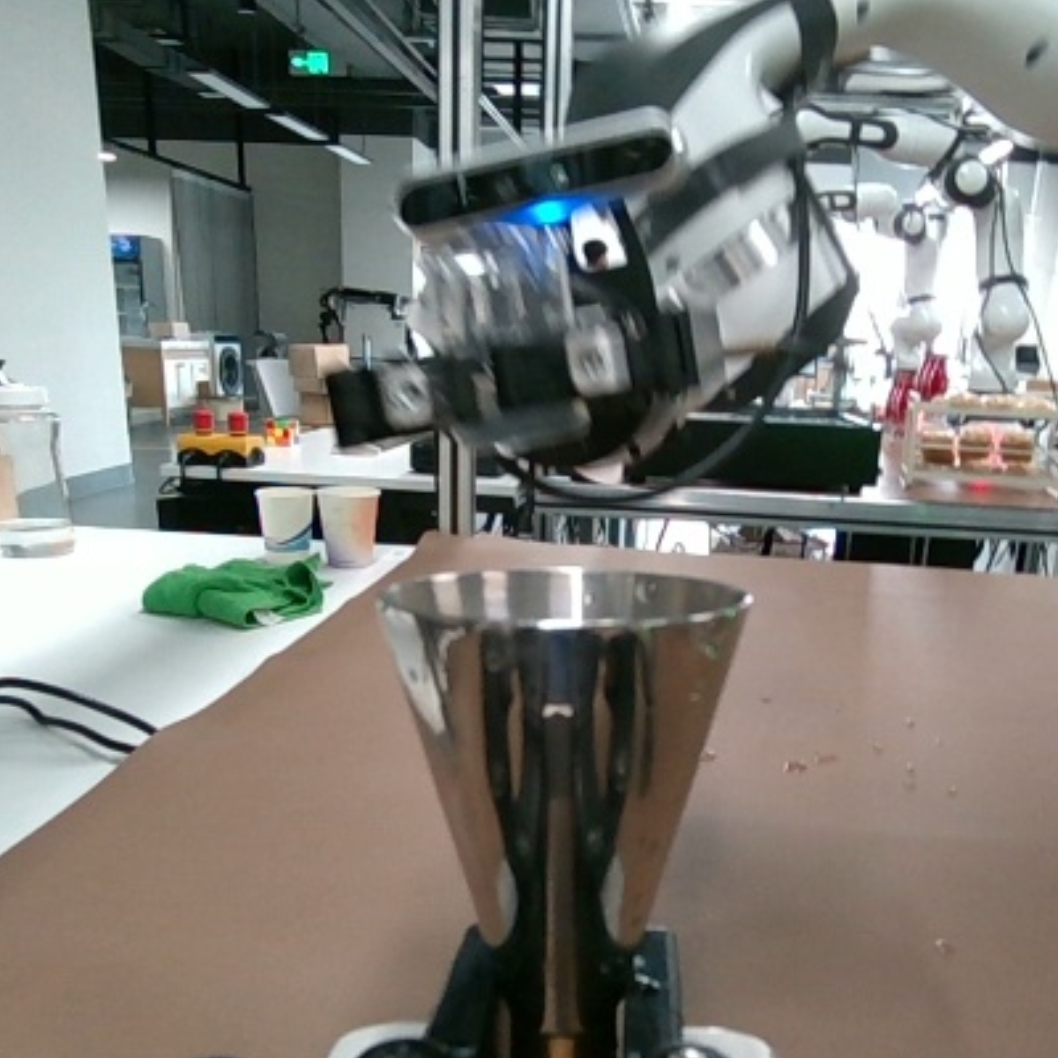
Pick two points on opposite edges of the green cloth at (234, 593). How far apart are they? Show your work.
Real size ≈ 16.6 cm
Endpoints: (143, 597), (320, 590)
Apparent size = sqrt((320 - 143)^2 + (597 - 590)^2) = 177 px
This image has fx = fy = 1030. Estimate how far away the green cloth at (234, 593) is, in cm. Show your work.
Distance = focal length * real size / apparent size = 1030 * 16.6 / 177 = 96.6 cm
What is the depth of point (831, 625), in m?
1.03
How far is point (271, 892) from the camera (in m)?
0.50
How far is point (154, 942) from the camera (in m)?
0.46
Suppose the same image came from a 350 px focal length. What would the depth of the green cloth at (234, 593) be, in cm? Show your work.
Distance = focal length * real size / apparent size = 350 * 16.6 / 177 = 32.8 cm
